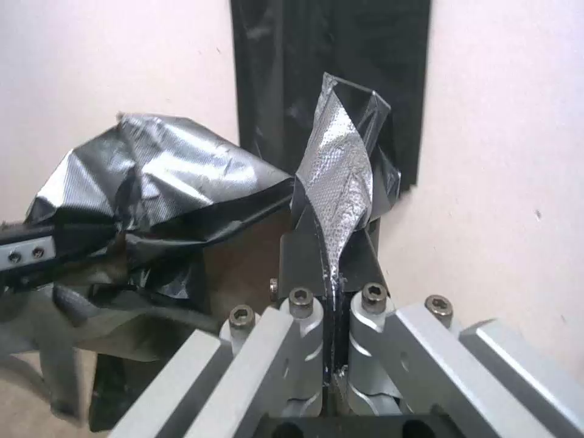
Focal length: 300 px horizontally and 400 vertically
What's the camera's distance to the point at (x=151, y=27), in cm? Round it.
Depth: 54 centimeters.
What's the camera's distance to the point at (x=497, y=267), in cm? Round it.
Depth: 47 centimeters.
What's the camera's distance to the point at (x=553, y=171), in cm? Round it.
Depth: 40 centimeters.
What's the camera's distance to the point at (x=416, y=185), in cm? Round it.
Depth: 47 centimeters.
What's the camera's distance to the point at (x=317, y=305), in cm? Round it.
Depth: 10 centimeters.
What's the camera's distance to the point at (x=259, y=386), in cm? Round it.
Depth: 7 centimeters.
